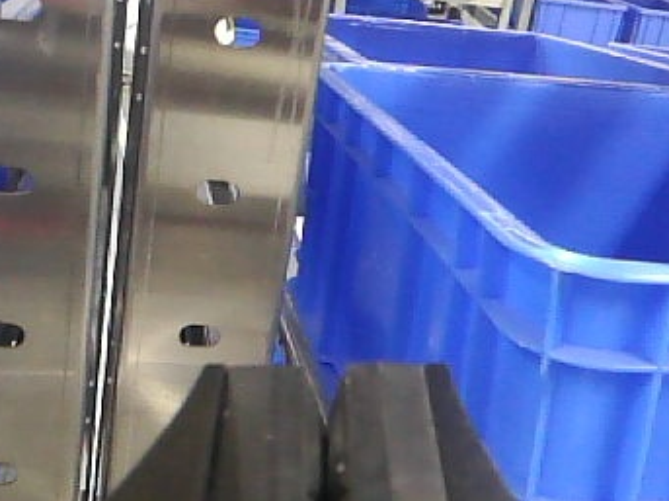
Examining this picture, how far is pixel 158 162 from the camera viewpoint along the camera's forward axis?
0.904 ft

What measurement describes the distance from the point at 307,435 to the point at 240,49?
185 mm

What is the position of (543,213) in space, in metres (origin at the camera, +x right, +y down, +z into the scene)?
(0.154, -0.028, 0.717)

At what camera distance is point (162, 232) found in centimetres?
28.8

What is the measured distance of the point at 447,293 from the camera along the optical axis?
0.342 m

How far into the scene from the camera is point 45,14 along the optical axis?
0.240 meters

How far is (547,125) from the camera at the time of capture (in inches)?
27.48

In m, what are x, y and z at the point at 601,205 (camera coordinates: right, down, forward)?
(0.199, -0.034, 0.727)

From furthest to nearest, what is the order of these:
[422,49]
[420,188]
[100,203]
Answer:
[422,49]
[420,188]
[100,203]

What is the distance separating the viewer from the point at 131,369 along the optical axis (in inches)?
11.39

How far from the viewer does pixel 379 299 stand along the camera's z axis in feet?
1.259

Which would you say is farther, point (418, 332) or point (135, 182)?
point (418, 332)

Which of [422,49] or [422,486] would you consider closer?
[422,486]

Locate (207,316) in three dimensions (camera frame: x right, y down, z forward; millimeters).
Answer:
(-40, 21, 310)

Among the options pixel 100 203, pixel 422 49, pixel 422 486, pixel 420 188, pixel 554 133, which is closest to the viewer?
pixel 422 486

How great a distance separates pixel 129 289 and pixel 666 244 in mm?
552

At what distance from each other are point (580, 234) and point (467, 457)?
0.648 m

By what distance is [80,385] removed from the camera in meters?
0.283

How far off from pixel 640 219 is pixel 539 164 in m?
0.096

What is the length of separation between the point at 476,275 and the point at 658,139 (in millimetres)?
443

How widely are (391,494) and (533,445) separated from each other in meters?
0.218

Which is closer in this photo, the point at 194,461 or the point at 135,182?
the point at 194,461

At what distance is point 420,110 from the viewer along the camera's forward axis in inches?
25.82
